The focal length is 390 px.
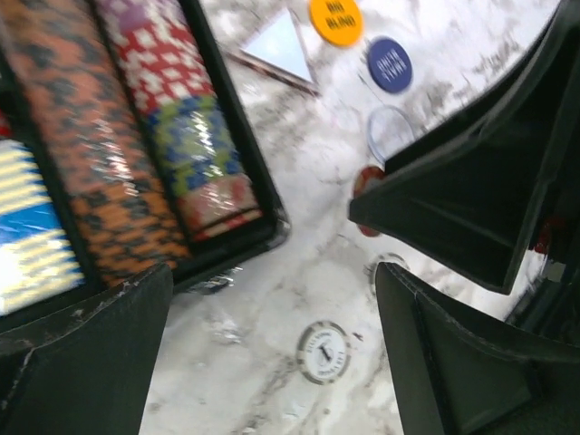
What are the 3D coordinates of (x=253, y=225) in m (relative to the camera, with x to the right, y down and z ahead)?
(-0.019, 0.004, 0.207)

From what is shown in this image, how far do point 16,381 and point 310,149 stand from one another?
0.768 ft

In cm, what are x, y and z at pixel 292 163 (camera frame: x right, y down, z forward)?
(0.2, -3.7, 26.8)

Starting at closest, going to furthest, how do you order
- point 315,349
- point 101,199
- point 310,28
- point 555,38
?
1. point 555,38
2. point 101,199
3. point 315,349
4. point 310,28

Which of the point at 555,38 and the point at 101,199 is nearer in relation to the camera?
the point at 555,38

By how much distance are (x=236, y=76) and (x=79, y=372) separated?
21.5 centimetres

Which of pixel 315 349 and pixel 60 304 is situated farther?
pixel 315 349

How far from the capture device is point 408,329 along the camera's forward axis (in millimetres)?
110

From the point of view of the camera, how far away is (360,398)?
0.876 feet

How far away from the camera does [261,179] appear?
216 millimetres

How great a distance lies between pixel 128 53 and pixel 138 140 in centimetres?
4.3

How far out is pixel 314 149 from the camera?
10.94 inches

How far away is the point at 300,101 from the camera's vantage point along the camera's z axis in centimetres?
27.9

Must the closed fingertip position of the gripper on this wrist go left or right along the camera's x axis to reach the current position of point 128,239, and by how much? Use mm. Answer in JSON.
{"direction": "left", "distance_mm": 63}

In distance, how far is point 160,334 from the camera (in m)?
0.136

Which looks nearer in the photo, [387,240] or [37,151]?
[37,151]

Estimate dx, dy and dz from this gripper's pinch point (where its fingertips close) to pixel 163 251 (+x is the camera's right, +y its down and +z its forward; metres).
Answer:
(-0.050, -0.006, 0.024)

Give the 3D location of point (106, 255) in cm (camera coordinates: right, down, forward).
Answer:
(-7.9, 1.6, 16.8)

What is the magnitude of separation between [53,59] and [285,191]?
0.145 meters

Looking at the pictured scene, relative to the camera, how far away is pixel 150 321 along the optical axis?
12.5 centimetres

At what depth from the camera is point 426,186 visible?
0.535 feet

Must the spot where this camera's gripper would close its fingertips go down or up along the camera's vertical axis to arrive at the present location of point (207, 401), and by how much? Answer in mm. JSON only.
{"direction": "down", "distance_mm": 82}

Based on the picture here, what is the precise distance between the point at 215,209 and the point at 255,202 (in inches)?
0.97

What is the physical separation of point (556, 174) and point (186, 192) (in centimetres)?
15.0

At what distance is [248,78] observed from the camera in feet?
0.856

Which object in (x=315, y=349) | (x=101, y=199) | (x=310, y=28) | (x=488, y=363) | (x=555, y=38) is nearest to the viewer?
(x=488, y=363)

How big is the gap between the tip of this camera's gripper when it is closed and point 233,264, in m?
0.055
